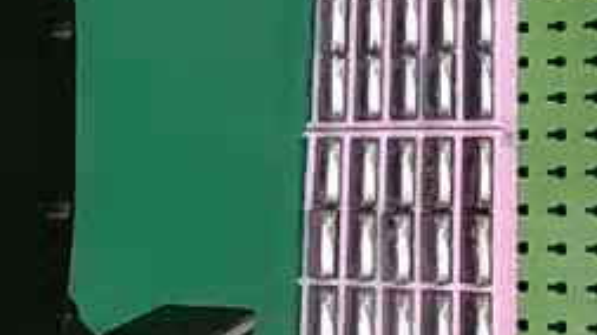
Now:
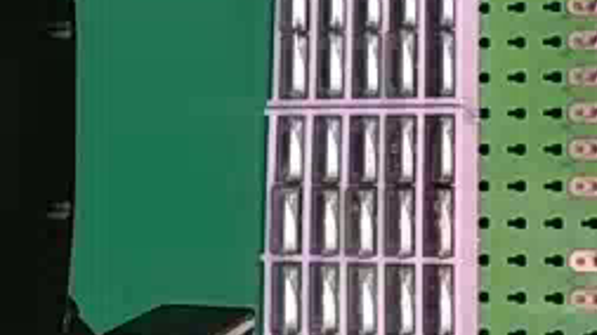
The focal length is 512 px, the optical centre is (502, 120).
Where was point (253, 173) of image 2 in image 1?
[290, 194]
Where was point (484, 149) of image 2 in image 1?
[523, 172]
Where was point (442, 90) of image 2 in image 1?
[480, 112]
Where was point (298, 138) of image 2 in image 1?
[336, 160]
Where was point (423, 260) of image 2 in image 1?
[460, 288]
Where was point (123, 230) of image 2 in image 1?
[162, 255]
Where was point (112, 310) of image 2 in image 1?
out of view
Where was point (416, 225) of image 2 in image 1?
[453, 251]
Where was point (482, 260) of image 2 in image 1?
[521, 287]
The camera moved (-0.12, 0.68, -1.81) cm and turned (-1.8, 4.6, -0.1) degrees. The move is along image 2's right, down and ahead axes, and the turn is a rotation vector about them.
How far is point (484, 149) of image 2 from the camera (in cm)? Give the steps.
Match in image 1: (523, 172)
Lens distortion: small
With the camera's turn undone = (523, 172) rotated by (1.8, -4.6, 0.1) degrees = (482, 156)
Shift in y = 156 − 149 = 7 px, too small to triangulate
Depth ≈ 71.3 cm
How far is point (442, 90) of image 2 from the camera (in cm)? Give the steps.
Match in image 1: (480, 112)
Lens distortion: small
With the camera's turn undone = (480, 112) rotated by (1.8, -4.6, 0.1) degrees = (439, 96)
Shift in y = 96 − 90 = 6 px, too small to triangulate
Depth ≈ 56.5 cm
